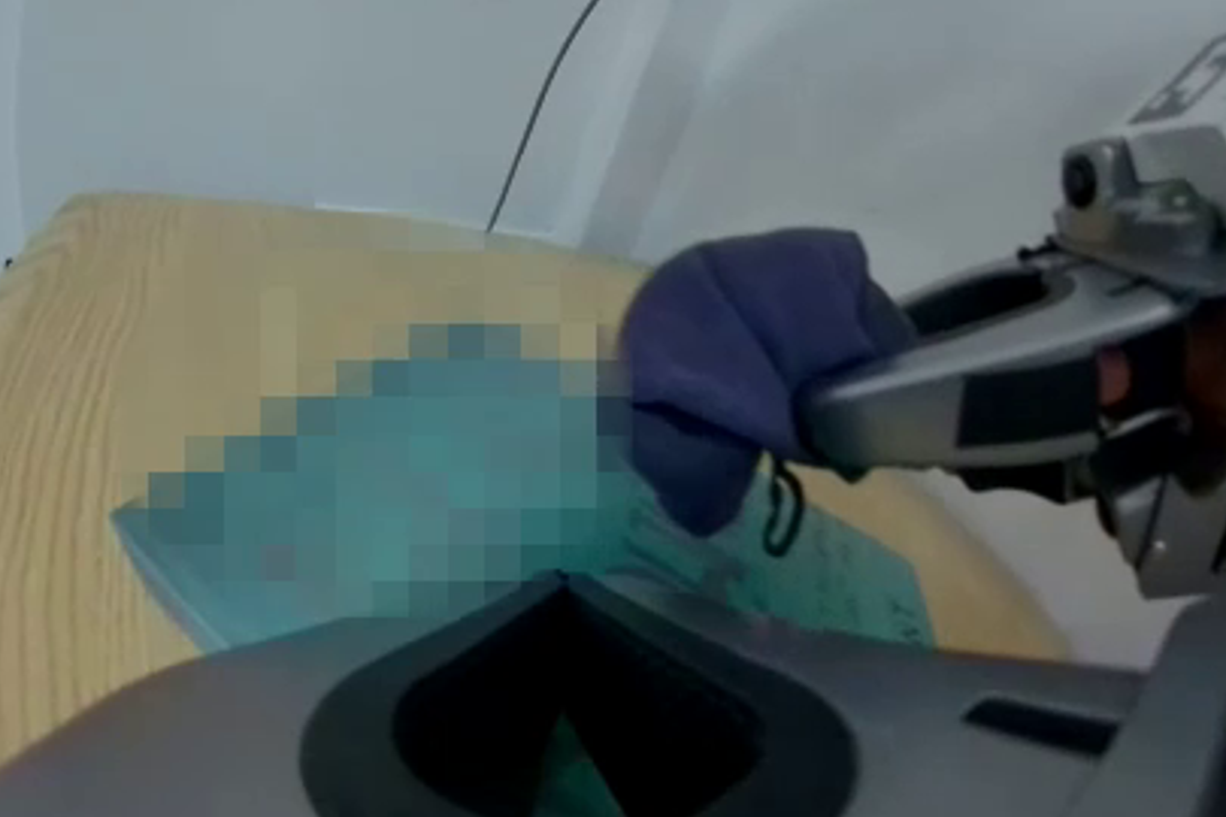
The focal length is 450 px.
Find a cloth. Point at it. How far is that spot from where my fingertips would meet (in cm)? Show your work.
Where the fingertips would meet: pixel (586, 560), depth ≈ 11.0 cm
Cloth: pixel (734, 322), depth ≈ 11.4 cm
Forward = object depth - fingertip depth = 11.4 - 11.0 = 0.4 cm
Right of the fingertips ≈ 3.8 cm
Down from the fingertips ≈ -6.1 cm
Distance = √(forward² + right² + down²) = √(0.4² + 3.8² + (-6.1)²) = 7.2 cm
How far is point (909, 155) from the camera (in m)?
0.350
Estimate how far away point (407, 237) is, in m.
0.369
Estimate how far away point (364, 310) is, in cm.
25.3
